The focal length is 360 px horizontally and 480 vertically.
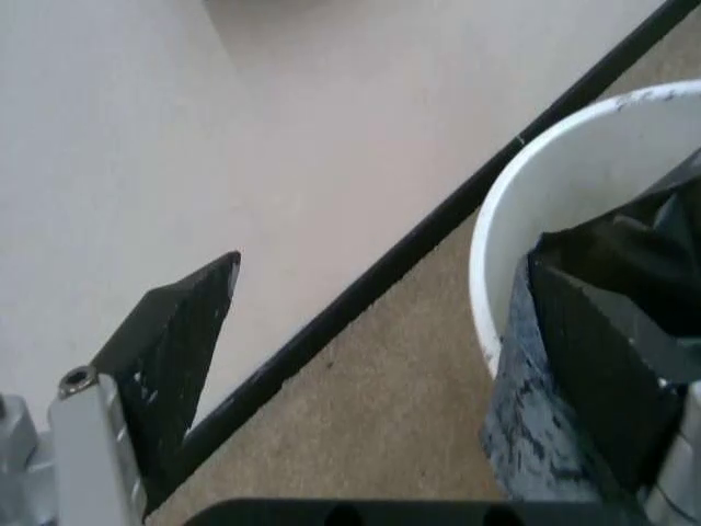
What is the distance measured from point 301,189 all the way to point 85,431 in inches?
16.51

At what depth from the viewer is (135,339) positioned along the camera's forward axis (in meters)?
0.080

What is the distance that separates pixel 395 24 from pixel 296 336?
367 millimetres

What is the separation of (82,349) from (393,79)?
0.457m

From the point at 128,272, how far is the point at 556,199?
1.458 feet

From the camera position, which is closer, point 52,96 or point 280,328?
point 52,96

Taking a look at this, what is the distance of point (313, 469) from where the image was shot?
50.0 centimetres

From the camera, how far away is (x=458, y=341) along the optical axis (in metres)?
0.532

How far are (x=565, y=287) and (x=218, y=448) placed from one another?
1.900 feet

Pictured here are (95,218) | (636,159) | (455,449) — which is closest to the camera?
(636,159)

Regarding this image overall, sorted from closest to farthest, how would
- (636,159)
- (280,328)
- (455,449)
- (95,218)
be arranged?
(636,159)
(95,218)
(455,449)
(280,328)

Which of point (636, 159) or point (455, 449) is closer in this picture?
point (636, 159)

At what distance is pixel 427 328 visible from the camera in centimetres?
56.1

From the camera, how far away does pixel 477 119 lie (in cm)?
57.2

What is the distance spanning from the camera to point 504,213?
0.277 meters

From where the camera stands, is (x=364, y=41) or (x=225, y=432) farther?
(x=225, y=432)

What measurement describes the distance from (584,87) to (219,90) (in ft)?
2.169

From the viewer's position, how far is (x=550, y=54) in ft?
1.938

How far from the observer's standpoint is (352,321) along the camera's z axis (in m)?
0.611

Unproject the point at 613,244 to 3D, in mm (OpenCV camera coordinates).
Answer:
(99, -6, 131)

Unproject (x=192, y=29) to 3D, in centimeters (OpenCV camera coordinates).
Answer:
(-15.2, -17.2, 33.9)

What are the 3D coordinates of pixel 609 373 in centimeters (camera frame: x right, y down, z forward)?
(6.5, 2.0, 8.7)

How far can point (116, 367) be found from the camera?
0.241 feet
